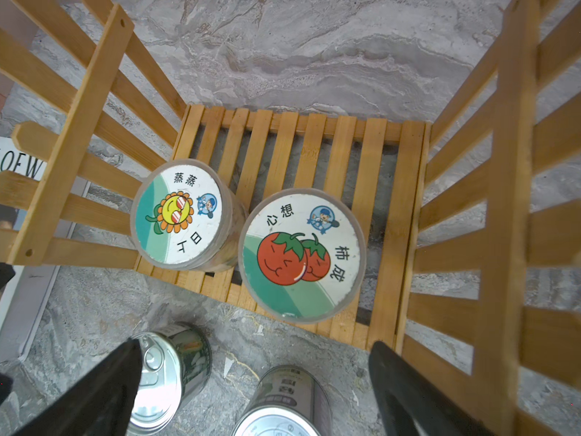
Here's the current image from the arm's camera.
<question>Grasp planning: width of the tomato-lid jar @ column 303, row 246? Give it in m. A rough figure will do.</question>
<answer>0.08</answer>
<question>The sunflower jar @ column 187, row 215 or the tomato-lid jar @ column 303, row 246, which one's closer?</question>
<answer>tomato-lid jar</answer>
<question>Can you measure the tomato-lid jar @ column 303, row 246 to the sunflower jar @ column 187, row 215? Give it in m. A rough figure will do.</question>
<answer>0.09</answer>
